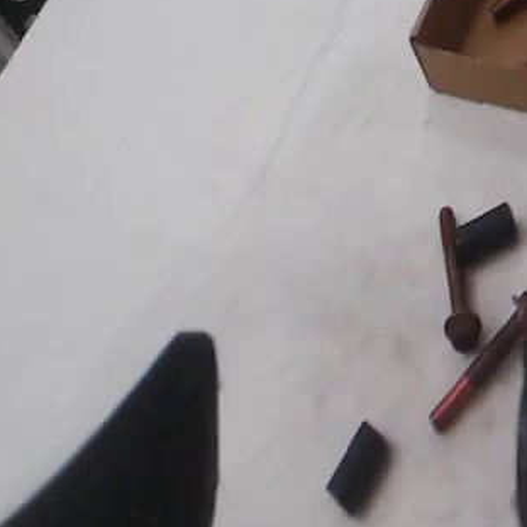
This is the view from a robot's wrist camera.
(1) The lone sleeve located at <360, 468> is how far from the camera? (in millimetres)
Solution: The lone sleeve located at <360, 468> sits about 366 mm away.
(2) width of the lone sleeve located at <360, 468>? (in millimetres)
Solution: I'd say 19 mm.
